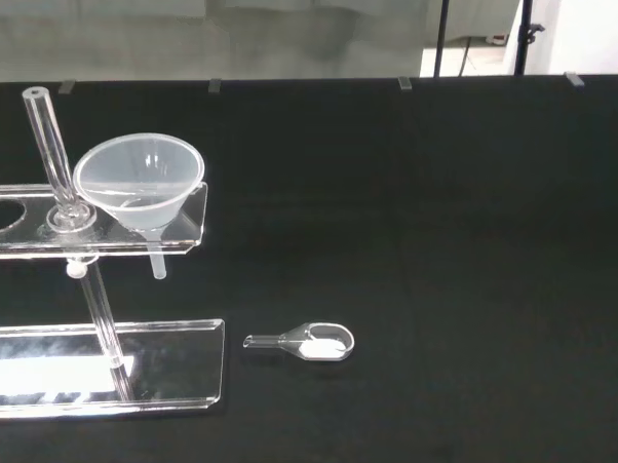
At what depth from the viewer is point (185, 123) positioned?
0.93 metres

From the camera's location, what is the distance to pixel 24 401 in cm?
55.9

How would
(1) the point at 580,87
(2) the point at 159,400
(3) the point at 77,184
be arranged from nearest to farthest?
(3) the point at 77,184, (2) the point at 159,400, (1) the point at 580,87

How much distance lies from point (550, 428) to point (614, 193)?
38.7 cm

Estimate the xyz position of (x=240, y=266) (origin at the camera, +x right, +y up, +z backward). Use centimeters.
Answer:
(-7.6, -3.9, -69.5)

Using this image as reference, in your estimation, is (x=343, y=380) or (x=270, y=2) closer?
(x=343, y=380)

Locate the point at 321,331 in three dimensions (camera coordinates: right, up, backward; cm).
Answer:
(1.2, -9.7, -60.8)

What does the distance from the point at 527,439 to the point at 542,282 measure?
0.20 m

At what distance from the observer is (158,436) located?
1.759ft

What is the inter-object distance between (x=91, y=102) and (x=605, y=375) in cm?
79.0

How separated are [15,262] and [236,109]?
40.4 cm

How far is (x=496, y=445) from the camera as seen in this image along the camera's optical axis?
1.759ft

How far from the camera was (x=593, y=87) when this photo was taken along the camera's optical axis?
102.7cm

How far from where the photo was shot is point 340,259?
70.8 cm

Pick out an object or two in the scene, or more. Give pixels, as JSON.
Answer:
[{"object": "transparent funnel stand", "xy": [99, 345]}]

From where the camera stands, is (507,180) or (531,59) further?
(531,59)

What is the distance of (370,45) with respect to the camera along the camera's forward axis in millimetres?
1185

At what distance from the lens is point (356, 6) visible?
3.723 ft
